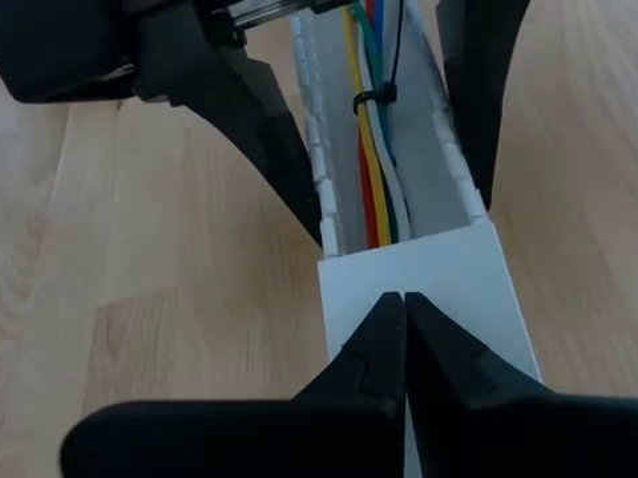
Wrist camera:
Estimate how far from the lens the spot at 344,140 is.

approx. 14.1 cm

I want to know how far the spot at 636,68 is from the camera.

approx. 16.9 cm

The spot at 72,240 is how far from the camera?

approx. 22.5 cm

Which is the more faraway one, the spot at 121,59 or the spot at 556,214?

the spot at 556,214

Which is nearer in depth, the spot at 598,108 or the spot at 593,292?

the spot at 593,292

